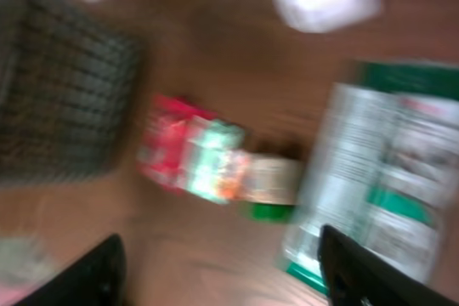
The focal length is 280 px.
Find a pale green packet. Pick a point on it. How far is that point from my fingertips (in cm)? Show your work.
Where the fingertips would meet: pixel (214, 253), depth ≈ 9.5 cm
Pale green packet: pixel (220, 139), depth ≈ 45.7 cm
Ahead = object depth - fingertip depth = 45.7 - 9.5 = 36.2 cm
Right of the fingertips ≈ 0.9 cm
Down from the fingertips ≈ -5.4 cm
Straight-line distance = √(ahead² + right² + down²) = √(36.2² + 0.9² + (-5.4)²) = 36.6 cm
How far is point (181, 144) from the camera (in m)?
0.51
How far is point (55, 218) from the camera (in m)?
0.83
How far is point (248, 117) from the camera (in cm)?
45.8
